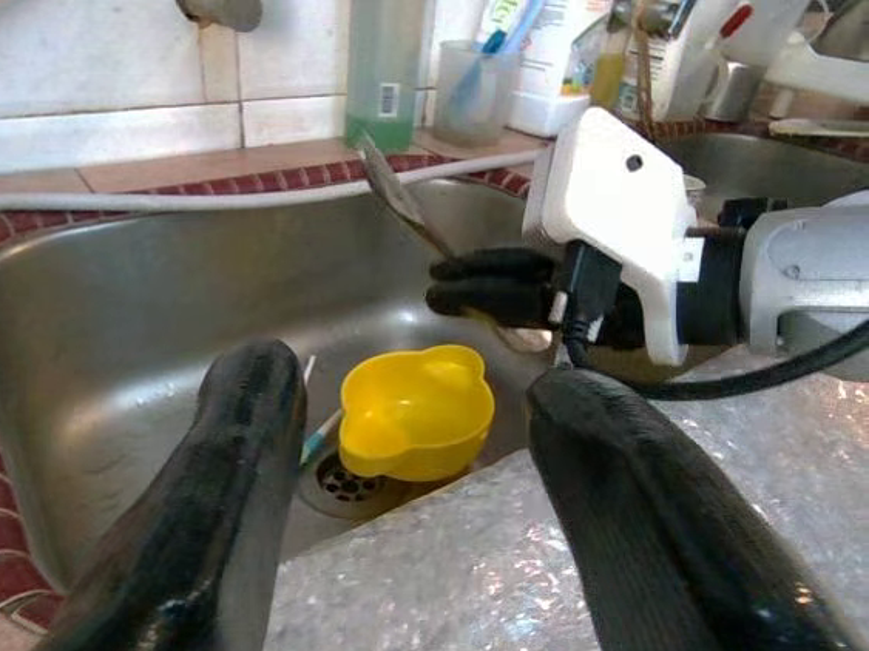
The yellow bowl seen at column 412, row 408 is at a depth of 0.449 meters.
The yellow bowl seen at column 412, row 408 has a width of 0.105 meters.
